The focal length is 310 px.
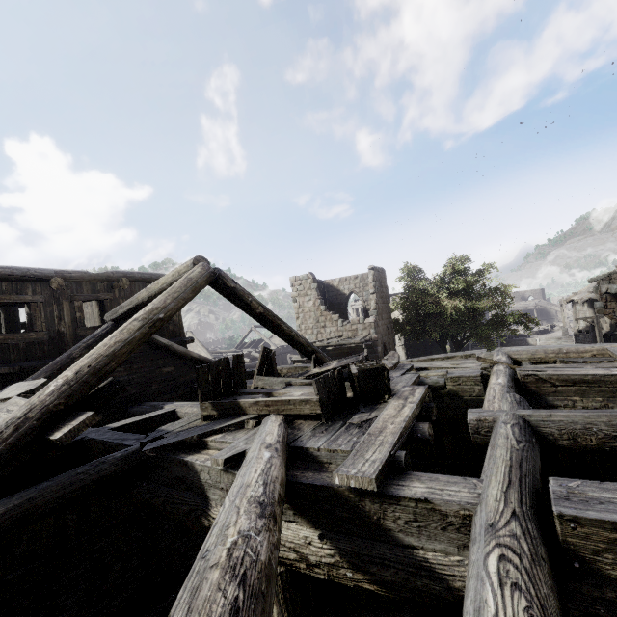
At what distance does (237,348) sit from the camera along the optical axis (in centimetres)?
4331

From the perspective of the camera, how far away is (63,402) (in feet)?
12.7

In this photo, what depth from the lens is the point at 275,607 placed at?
119 inches

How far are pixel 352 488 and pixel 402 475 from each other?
46cm

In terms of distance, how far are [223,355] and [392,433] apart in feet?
117

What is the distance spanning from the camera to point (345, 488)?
8.80 ft

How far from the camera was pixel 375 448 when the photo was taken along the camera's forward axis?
2953 mm

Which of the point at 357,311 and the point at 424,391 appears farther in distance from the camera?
the point at 357,311

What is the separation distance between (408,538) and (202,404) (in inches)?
143

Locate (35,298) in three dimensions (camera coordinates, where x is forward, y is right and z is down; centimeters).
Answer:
(966, -855, -32)

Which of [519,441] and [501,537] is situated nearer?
[501,537]

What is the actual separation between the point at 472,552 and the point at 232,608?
1.37 meters

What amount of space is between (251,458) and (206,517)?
1.53 m

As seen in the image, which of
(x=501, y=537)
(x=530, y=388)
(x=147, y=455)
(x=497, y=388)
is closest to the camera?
(x=501, y=537)

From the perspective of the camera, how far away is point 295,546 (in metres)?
2.89

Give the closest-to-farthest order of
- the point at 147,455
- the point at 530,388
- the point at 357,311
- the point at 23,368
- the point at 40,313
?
the point at 147,455, the point at 530,388, the point at 23,368, the point at 40,313, the point at 357,311

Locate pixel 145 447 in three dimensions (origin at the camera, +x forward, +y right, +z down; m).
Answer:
(4.17, -2.21, 1.88)

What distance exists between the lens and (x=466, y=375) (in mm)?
5789

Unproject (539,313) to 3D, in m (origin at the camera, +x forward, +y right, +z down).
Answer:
(56.06, 41.96, 0.96)

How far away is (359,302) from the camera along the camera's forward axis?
40406 mm

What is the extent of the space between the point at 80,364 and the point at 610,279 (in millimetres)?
24584

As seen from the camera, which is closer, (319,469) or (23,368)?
(319,469)

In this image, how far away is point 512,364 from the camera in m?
6.28
